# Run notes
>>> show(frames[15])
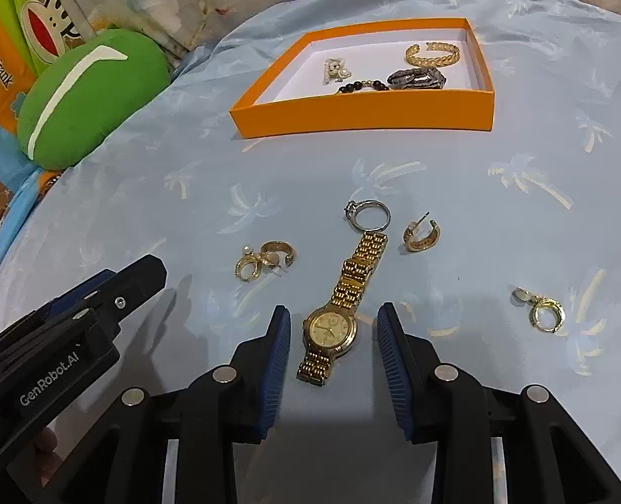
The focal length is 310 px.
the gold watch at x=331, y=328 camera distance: 126 millimeters
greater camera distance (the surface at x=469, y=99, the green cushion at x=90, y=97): the green cushion at x=90, y=97
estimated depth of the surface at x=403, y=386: 78 millimeters
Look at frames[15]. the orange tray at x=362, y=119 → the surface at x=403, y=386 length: 185 millimeters
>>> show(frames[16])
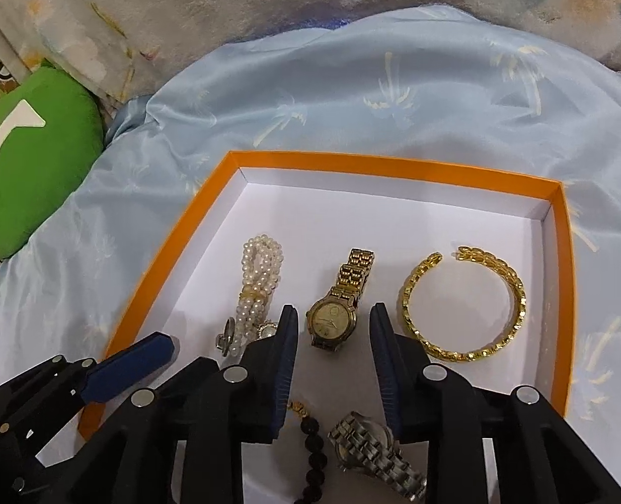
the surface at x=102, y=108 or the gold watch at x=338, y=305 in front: the gold watch at x=338, y=305
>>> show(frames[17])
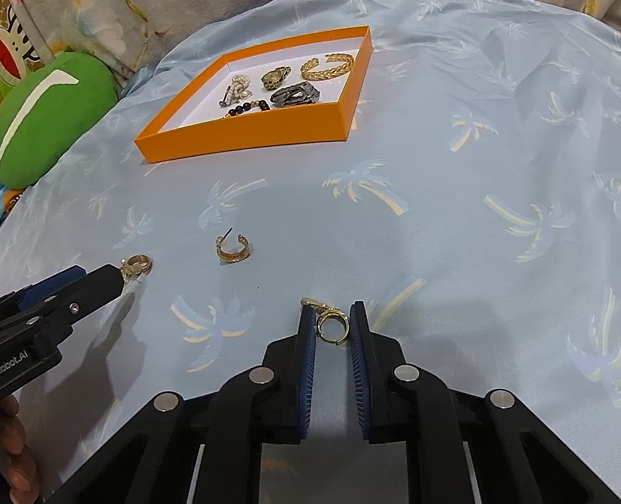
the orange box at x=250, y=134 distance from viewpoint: 221 millimeters
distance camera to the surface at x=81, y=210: 272 millimeters
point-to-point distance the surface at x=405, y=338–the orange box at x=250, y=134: 182 millimeters
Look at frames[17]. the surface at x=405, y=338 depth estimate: 118 millimeters
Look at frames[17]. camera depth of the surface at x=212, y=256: 174 millimeters
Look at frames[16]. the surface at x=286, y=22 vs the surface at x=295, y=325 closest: the surface at x=295, y=325
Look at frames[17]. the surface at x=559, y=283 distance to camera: 108 millimeters
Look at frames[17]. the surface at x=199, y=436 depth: 67 millimeters
